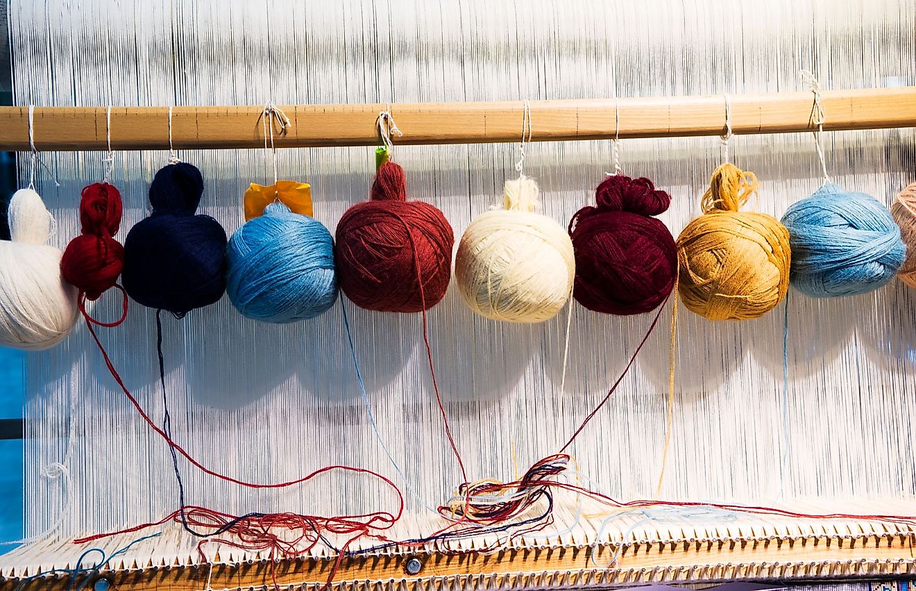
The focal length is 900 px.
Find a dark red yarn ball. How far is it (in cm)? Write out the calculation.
Position in the image: (393, 249)
Endpoints: (384, 165), (400, 310)
Apparent size = sqrt((400 - 384)**2 + (310 - 165)**2) = 146 px
Actual size ~ 11.7 cm
Distance from the camera = focal length * actual size / apparent size = 900 * 11.7 / 146 = 72.1 cm
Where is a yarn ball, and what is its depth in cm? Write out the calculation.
Position in the image: (732, 252)
Endpoints: (730, 164), (733, 318)
Apparent size = sqrt((733 - 730)**2 + (318 - 164)**2) = 154 px
Actual size ~ 12.9 cm
Distance from the camera = focal length * actual size / apparent size = 900 * 12.9 / 154 = 75.4 cm
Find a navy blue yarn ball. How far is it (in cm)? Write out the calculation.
Position in the image: (176, 246)
Endpoints: (172, 312), (180, 162)
Apparent size = sqrt((180 - 172)**2 + (312 - 162)**2) = 150 px
Actual size ~ 12.0 cm
Distance from the camera = focal length * actual size / apparent size = 900 * 12.0 / 150 = 72.0 cm
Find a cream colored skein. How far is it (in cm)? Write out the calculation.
Position in the image: (515, 260)
Endpoints: (514, 321), (518, 178)
Apparent size = sqrt((518 - 514)**2 + (321 - 178)**2) = 143 px
Actual size ~ 11.5 cm
Distance from the camera = focal length * actual size / apparent size = 900 * 11.5 / 143 = 72.4 cm
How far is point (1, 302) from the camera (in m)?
0.698
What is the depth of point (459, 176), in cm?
82.6
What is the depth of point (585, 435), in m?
0.830
